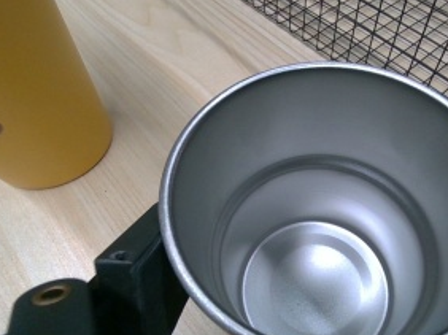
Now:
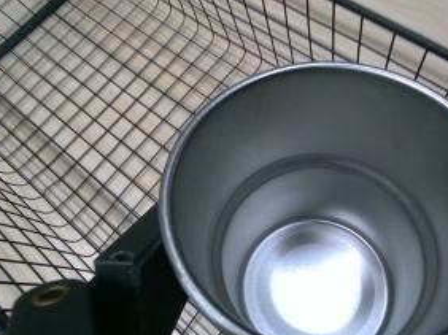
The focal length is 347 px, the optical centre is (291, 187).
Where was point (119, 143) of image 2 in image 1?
out of view
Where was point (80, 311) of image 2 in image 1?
on the gripper
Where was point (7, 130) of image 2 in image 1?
out of view
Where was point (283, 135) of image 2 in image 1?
moved
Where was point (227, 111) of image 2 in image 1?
on the gripper
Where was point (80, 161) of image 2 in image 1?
out of view
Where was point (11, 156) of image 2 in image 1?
out of view
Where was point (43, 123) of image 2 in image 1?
out of view
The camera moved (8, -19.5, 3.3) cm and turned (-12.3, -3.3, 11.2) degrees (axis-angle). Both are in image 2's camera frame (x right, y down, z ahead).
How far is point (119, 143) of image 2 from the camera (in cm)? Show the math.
Match in image 1: out of view, so can't triangulate
Depth ≈ 20.3 cm
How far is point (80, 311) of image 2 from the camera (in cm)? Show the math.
Match in image 1: it moves with the camera, so can't triangulate
Depth ≈ 5.5 cm
